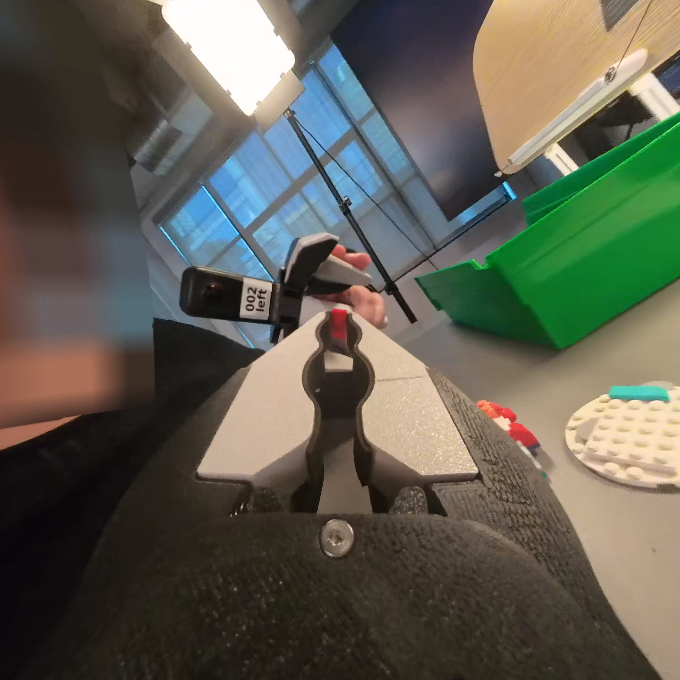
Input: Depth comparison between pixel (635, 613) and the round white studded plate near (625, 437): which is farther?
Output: the round white studded plate near (625, 437)
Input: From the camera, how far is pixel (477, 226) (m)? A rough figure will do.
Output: 2.59 m
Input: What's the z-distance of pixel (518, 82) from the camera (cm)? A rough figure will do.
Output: 44 cm
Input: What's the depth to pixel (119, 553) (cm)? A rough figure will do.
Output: 5 cm
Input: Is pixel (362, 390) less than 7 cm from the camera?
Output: no
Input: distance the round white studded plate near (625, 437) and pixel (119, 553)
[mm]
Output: 195 mm
